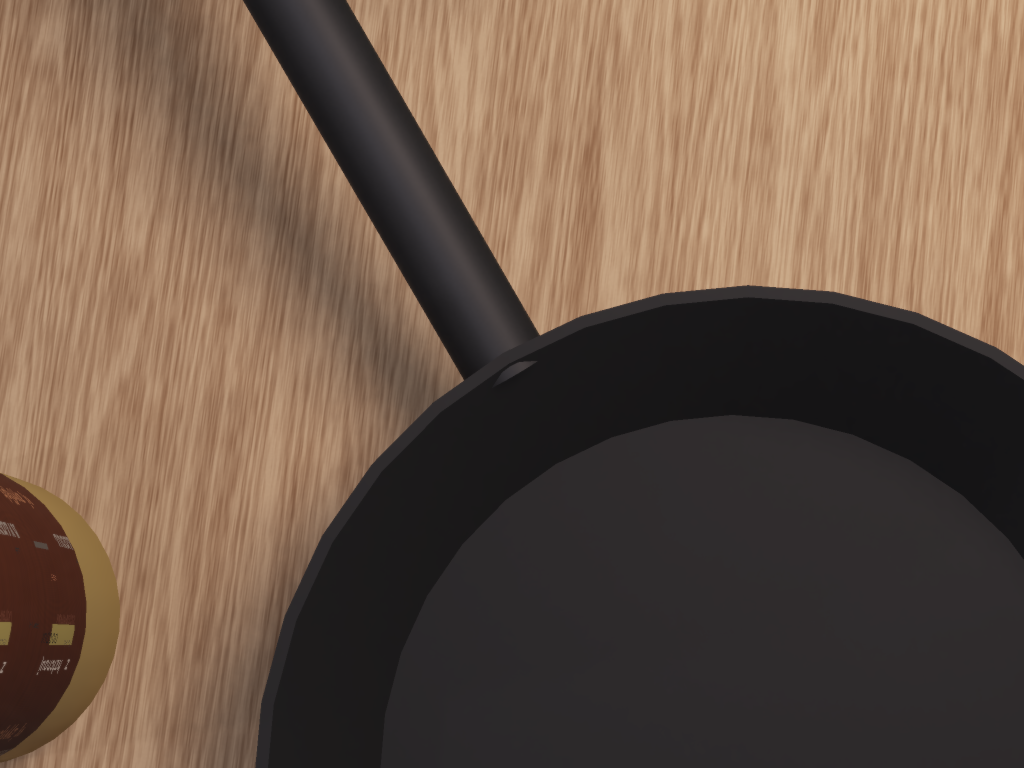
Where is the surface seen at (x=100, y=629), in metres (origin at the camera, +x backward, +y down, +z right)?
(-0.473, 0.061, -0.103)

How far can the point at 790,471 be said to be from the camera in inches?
19.59

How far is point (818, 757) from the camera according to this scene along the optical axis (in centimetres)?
48.8

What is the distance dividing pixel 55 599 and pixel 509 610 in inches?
4.81

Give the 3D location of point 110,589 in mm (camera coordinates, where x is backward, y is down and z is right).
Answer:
(-488, 53, -103)

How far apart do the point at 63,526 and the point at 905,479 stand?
0.22 metres

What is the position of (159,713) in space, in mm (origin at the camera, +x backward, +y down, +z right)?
(-493, 86, -92)

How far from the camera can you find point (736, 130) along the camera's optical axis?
0.51m

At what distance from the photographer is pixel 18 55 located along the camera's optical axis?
20.36 inches

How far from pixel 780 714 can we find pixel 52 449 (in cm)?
20.3

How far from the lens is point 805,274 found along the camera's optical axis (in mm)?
509

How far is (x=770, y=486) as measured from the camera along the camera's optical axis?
19.57 inches

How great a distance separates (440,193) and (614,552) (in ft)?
0.35

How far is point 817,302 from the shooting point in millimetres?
462

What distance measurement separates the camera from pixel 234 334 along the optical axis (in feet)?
1.66

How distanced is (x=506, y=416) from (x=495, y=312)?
29 mm

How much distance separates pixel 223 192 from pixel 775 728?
0.669 ft

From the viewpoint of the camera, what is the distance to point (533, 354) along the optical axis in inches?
18.16
